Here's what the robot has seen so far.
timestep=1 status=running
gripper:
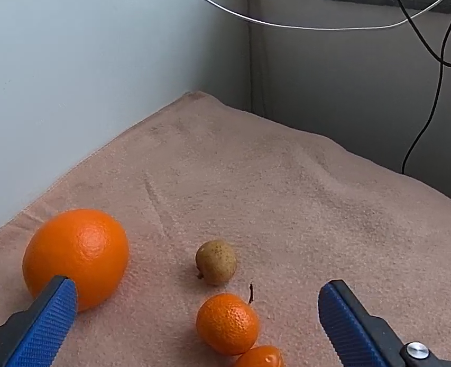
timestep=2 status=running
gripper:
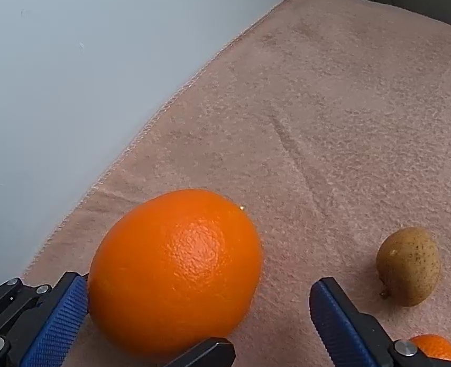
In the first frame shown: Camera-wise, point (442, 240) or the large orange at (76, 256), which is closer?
large orange at (76, 256)
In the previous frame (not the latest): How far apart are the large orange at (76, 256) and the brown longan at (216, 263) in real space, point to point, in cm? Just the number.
8.6
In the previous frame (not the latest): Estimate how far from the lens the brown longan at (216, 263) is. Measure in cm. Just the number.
20.1
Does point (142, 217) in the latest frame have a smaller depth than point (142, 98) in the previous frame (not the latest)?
Yes.
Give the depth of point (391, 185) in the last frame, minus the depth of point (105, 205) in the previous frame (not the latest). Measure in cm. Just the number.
-12.5
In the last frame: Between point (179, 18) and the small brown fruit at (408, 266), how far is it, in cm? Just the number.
18.2
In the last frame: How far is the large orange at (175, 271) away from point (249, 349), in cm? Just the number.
5.6
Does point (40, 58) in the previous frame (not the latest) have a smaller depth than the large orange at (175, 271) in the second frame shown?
No.
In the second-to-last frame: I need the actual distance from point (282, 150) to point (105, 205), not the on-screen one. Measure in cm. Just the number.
16.8
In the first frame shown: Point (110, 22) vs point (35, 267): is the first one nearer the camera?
No.
